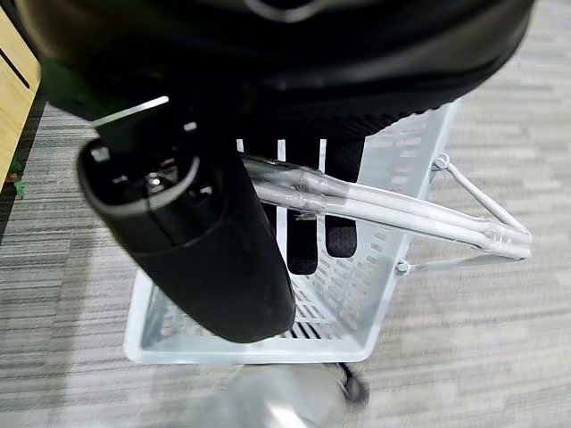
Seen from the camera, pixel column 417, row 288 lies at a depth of 72.9 centimeters.
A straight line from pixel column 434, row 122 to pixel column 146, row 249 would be 28.7 centimeters long.
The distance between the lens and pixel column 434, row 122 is 26.0 centimeters.
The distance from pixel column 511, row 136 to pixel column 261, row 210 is 133.9 centimeters.
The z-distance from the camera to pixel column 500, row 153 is 97.7 centimeters.
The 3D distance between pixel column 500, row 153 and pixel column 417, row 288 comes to 65.0 centimeters.
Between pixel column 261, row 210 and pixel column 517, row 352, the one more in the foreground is pixel column 261, row 210.
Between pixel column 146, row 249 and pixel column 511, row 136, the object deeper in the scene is pixel column 511, row 136.
